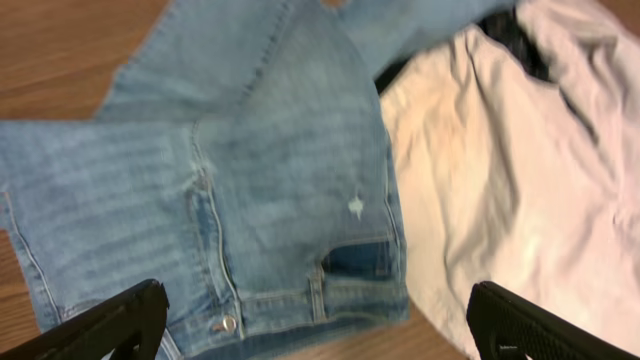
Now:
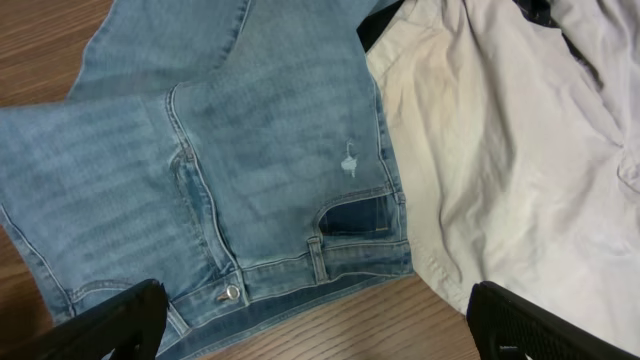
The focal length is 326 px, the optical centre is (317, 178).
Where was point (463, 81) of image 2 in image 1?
[470, 128]
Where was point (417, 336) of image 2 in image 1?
out of view
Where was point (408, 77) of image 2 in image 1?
[418, 121]
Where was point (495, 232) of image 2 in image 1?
[500, 273]
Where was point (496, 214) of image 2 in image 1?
[501, 256]
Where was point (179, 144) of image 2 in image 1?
[196, 172]
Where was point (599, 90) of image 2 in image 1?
[594, 143]
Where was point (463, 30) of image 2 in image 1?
[470, 83]
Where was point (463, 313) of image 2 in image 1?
[467, 354]
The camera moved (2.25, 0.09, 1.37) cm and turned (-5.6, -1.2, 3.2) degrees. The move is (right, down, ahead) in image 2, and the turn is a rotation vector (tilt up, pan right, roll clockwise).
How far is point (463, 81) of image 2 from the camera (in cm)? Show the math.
Match in image 1: (470, 128)
Lens distortion: small
Without the rotation = (470, 128) rotated by (5.6, 1.2, -3.2) degrees = (478, 85)
Parallax in x = 478 - 463 = 15 px
Pixels from centre = 478 - 317 = 161 px
Depth = (focal length × move right - pixels from centre × move ahead) / parallax = (326 × 2.25 - 161 × 1.37) / 15 = (733.5 - 220.57) / 15 = 512.93 / 15 = 34.2 cm
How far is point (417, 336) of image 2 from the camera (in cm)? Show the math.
Match in image 1: out of view, so can't triangulate
Depth ≈ 37.1 cm
